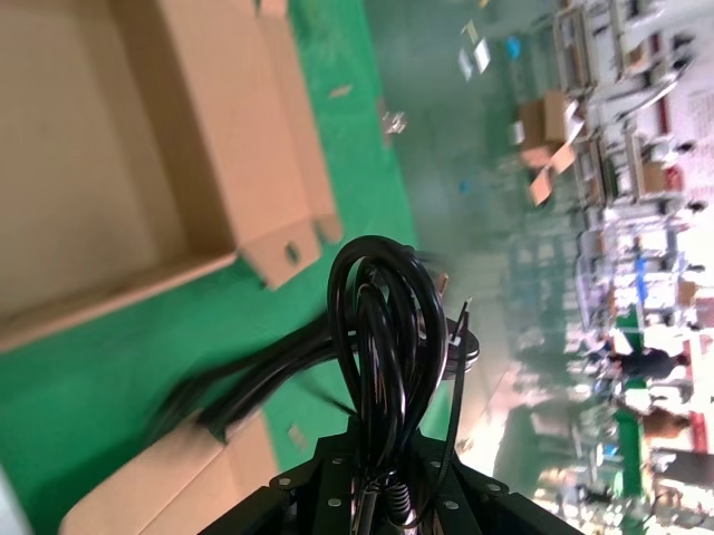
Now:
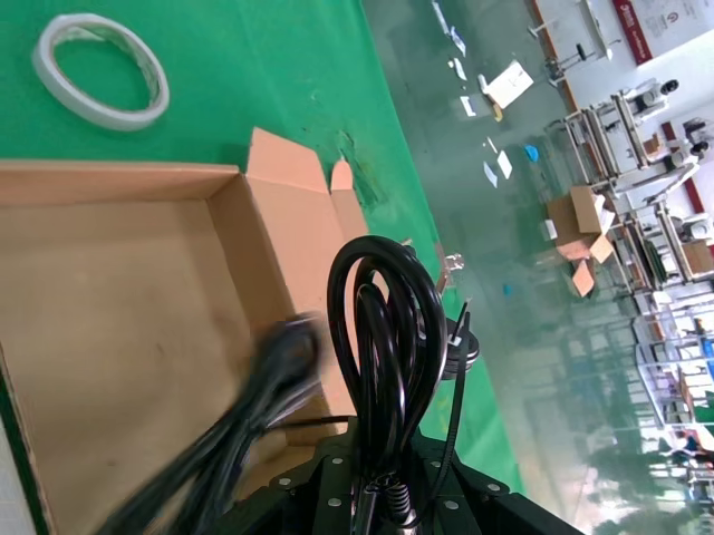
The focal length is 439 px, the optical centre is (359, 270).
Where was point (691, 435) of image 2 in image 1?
[608, 339]
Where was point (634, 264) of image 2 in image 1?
[592, 180]
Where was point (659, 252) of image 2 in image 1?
[617, 170]
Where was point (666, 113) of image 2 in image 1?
[658, 21]
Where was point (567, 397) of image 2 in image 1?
[507, 300]
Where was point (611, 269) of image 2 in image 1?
[570, 182]
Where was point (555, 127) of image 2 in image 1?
[542, 24]
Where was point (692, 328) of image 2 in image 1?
[631, 245]
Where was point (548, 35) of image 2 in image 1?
out of view
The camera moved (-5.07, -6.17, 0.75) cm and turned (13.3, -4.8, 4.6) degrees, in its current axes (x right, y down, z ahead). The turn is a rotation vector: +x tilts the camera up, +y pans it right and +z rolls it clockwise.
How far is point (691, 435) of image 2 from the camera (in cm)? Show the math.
Match in image 1: (608, 339)
Lens distortion: small
With the camera's turn undone = (608, 339) rotated by (-13.3, 4.8, -4.6) degrees = (687, 432)
Shift in x = 687 - 691 = -4 px, too small to triangulate
Depth by eye ≈ 579.0 cm
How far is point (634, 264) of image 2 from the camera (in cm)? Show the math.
Match in image 1: (592, 180)
Lens distortion: small
With the camera's turn undone = (592, 180) rotated by (-13.3, 4.8, -4.6) degrees = (630, 261)
Shift in x = 630 - 634 = -4 px, too small to triangulate
Depth by eye ≈ 609.2 cm
